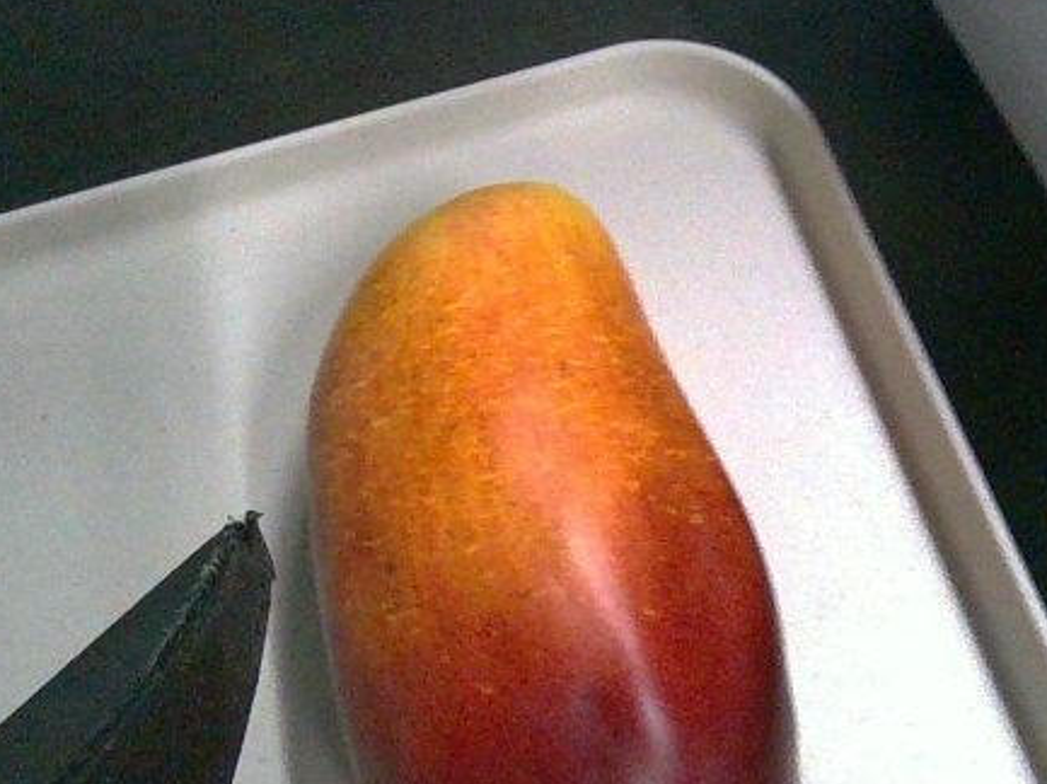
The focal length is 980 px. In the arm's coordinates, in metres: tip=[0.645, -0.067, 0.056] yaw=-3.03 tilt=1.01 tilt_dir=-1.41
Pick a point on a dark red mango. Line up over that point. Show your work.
Dark red mango: at (545, 560)
Where the gripper would land: (663, 593)
Error right in the picture ≈ -0.013 m
Error up in the picture ≈ 0.003 m
Picture right, in the arm's axes = (cos(yaw), sin(yaw)) = (cos(-3.03), sin(-3.03)) = (-0.994, -0.111)
Picture up, in the arm's axes = (-sin(yaw), cos(yaw)) = (0.111, -0.994)
Move = error right × picture right + error up × picture up = -0.013 × (-0.994, -0.111) + 0.003 × (0.111, -0.994) = (0.013, -0.002) m
New position = tip + move = (0.645, -0.067) + (0.013, -0.002) = (0.658, -0.069) m
Distance to move = √(0.013² + (-0.002)²) = 0.013 m
Already lined up (within 0.02 m)? 0.013 < 0.02, so yes
